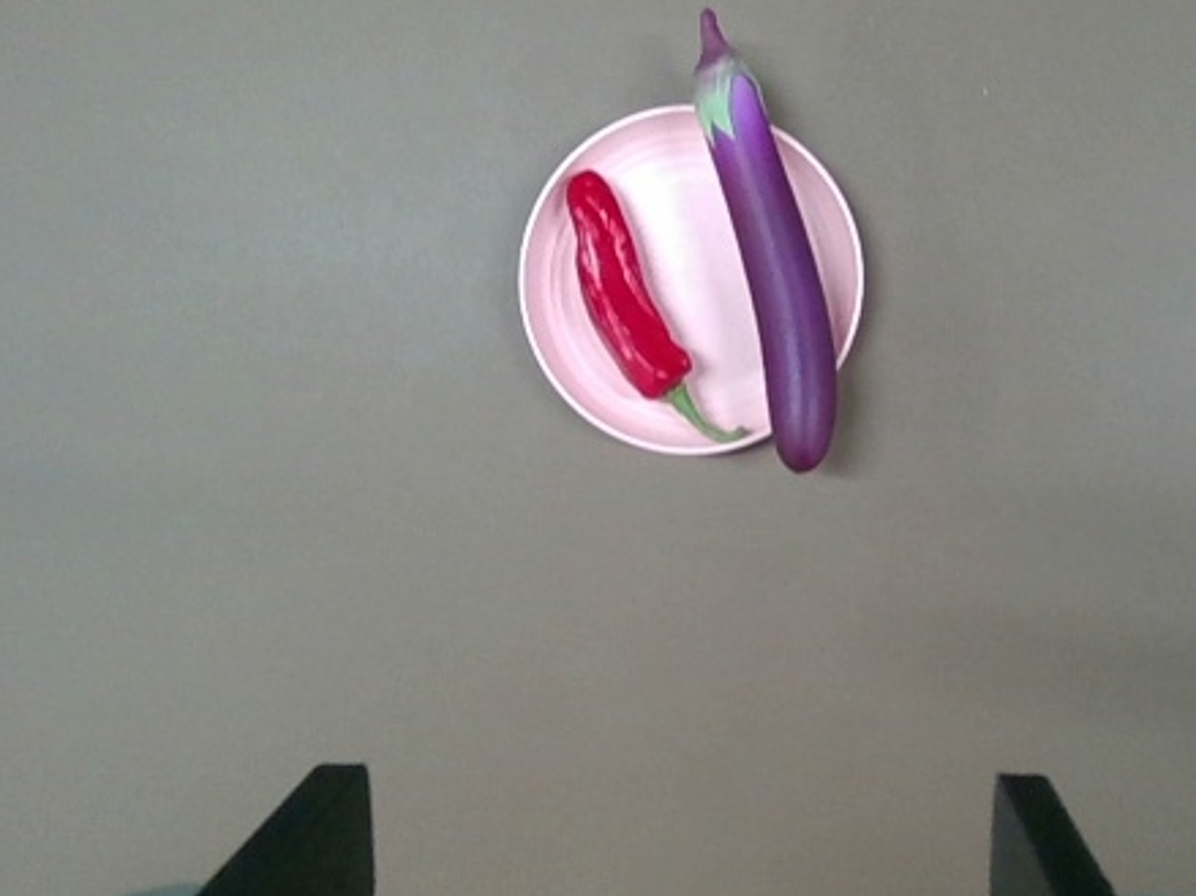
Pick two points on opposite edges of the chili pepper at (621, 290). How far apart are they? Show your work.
Actual size: about 15.4 cm
Opposite edges: (567, 194), (701, 431)
Size in the image = sqrt((701 - 567)^2 + (431 - 194)^2) = 272 px
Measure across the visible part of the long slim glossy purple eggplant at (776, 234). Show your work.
Actual size: about 3.6 cm
Opposite edges: (739, 244), (805, 228)
Size in the image = sqrt((805 - 739)^2 + (244 - 228)^2) = 68 px
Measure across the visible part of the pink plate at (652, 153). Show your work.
Actual size: about 18.9 cm
Opposite edges: (591, 136), (674, 452)
Size in the image = sqrt((674 - 591)^2 + (452 - 136)^2) = 327 px
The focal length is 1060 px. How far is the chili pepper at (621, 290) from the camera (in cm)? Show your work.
Depth = focal length * actual size / size in the image = 1060 * 15.4 / 272 = 60.0 cm
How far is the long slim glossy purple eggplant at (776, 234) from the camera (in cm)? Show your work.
Depth = focal length * actual size / size in the image = 1060 * 3.6 / 68 = 56.1 cm
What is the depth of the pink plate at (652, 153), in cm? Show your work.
Depth = focal length * actual size / size in the image = 1060 * 18.9 / 327 = 61.3 cm
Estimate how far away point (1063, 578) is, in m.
0.626
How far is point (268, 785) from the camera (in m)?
0.669
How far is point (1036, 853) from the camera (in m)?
0.126
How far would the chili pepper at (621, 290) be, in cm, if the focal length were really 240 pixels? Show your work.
Depth = focal length * actual size / size in the image = 240 * 15.4 / 272 = 13.6 cm
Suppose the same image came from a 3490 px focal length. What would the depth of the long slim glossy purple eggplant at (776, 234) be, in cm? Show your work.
Depth = focal length * actual size / size in the image = 3490 * 3.6 / 68 = 184.8 cm
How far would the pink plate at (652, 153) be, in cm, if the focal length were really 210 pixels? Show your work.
Depth = focal length * actual size / size in the image = 210 * 18.9 / 327 = 12.1 cm
